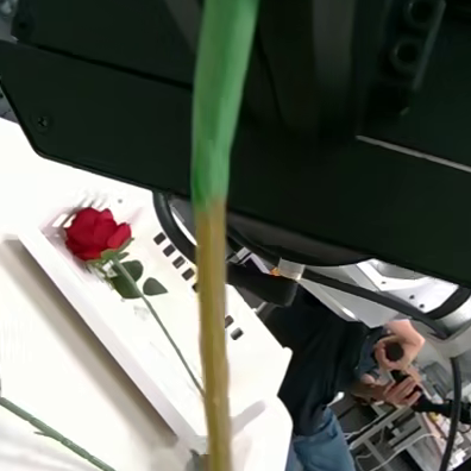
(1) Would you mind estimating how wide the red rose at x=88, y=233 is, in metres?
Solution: 0.063 metres
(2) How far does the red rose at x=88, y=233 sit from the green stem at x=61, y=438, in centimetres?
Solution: 29.8 centimetres
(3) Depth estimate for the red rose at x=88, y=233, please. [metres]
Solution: 0.596 metres
